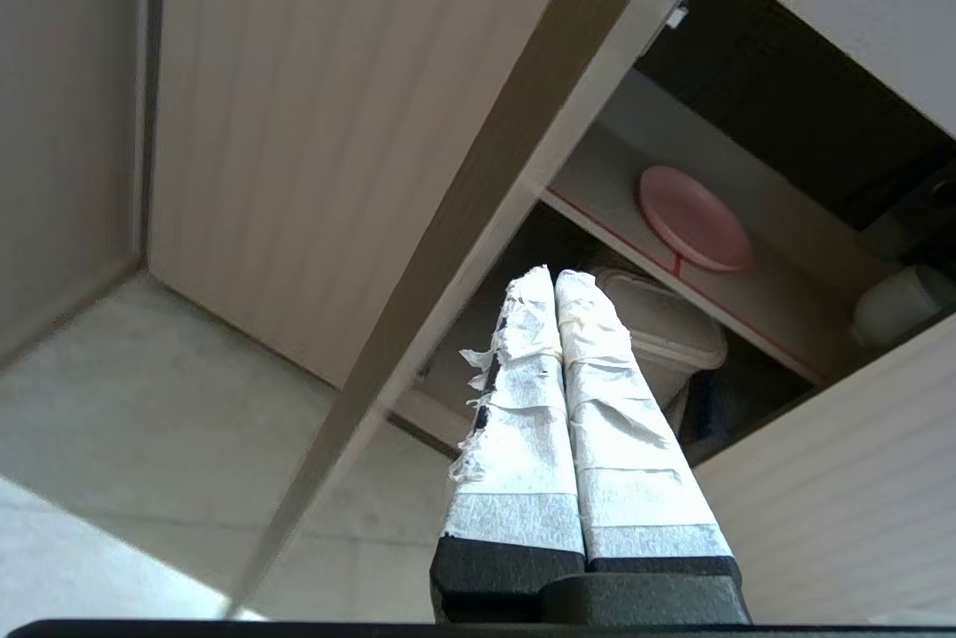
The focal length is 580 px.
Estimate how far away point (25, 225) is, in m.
0.648
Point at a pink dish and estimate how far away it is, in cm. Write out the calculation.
Pixel: (691, 220)
Edges: (640, 177), (747, 267)
Size in the image = sqrt((747 - 640)^2 + (267 - 177)^2) = 140 px
Actual size: about 19.9 cm
Depth = focal length * actual size / size in the image = 580 * 19.9 / 140 = 82.4 cm
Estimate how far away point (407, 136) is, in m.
0.593
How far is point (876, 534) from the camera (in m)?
0.779
